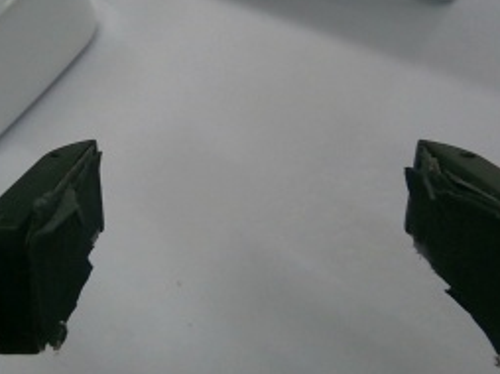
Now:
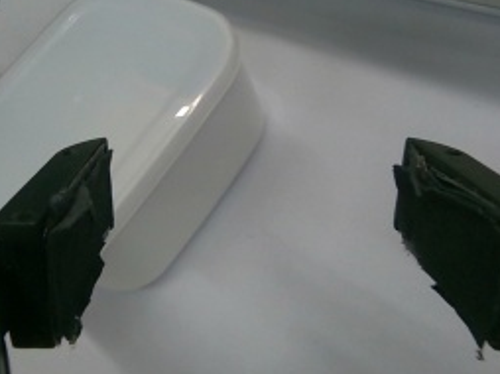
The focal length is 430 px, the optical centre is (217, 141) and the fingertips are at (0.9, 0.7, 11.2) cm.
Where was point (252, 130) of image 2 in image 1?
[80, 30]
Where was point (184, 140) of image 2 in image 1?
out of view
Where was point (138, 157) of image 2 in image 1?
out of view
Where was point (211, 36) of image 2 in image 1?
out of view
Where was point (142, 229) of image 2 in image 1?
out of view
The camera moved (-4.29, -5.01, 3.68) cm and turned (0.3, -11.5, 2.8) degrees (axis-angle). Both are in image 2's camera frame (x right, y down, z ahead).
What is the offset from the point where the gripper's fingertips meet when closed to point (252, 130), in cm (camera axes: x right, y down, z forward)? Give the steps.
Match in image 1: (80, 30)
Lens distortion: small
Corrected for the turn = (80, 30) rotated by (-0.3, 11.5, -2.8) degrees = (166, 42)
Parallax in y = 42 - 130 = -88 px
Pixels from centre = 42 - 141 = -99 px
Depth = (focal length × move down - pixels from centre × move ahead) / parallax = (430 × (-5.01) - (-99) × 3.68) / (-88) = (-2154.3 - (-364.32)) / (-88) = -1789.98 / (-88) = 20.3 cm
Right of the camera = (x - centre x) × depth / focal length = (252 - 217) × 20.3 / 430 = 1.7 cm
Down from the camera = (y - centre y) × depth / focal length = (130 - 141) × 20.3 / 430 = -0.5 cm
Offset = (right, down, depth) - fingertips = (1.7, -0.5, 20.3) - (0.9, 0.7, 11.2) = (0.8, -1.2, 9.1) cm
Between the fingers? no
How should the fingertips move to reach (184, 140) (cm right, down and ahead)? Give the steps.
Match in image 1: out of view, so can't triangulate
Estimated depth ≈ 15.5 cm
Right of the camera = (x - centre x) × depth / focal length = (184 - 217) × 15.5 / 430 = -1.2 cm
Down from the camera = (y - centre y) × depth / focal length = (140 - 141) × 15.5 / 430 = 0.0 cm
Offset = (right, down, depth) - fingertips = (-1.2, 0.0, 15.5) - (0.9, 0.7, 11.2) = (-2.1, -0.7, 4.3) cm
Between the fingers? no
